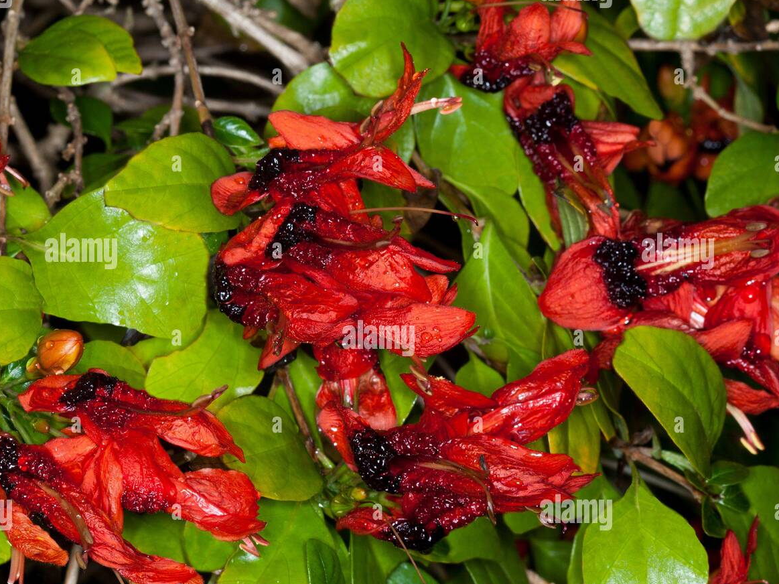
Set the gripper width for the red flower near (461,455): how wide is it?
around 28 mm
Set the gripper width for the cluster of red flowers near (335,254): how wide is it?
around 59 mm
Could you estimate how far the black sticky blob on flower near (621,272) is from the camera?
around 290 mm
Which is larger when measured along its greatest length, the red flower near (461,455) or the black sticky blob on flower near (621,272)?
the red flower
